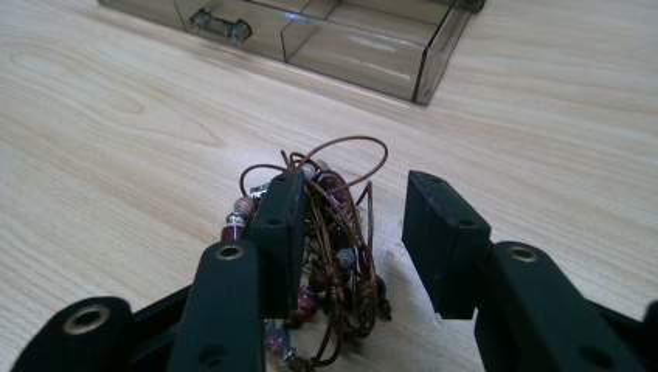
The camera sees pixel (365, 169) at a depth of 141 mm.
The z-distance from the camera to pixel (131, 138) is 154 mm.
By my estimate, pixel (311, 321) is 107 mm from the camera.
The depth at pixel (146, 126) is 158 mm.
Straight-line distance, pixel (365, 169) to pixel (146, 126): 105 mm.
